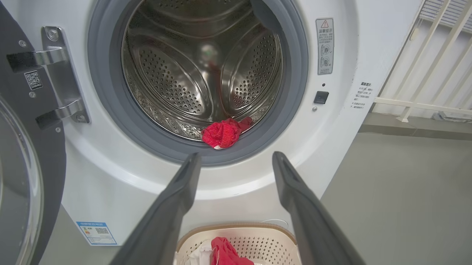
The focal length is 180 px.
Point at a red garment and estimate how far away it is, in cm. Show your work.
Location: (223, 134)
Endpoints: (202, 140), (250, 126)
Span in the image = sqrt((250 - 202)**2 + (140 - 126)**2) = 50 px
True span ~ 11.4 cm
Distance = focal length * true span / span in the image = 180 * 11.4 / 50 = 41.0 cm
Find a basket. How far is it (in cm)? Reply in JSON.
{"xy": [266, 235], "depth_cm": 47.0}
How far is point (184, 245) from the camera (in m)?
0.40
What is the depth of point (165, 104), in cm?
66.9
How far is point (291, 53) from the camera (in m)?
0.27
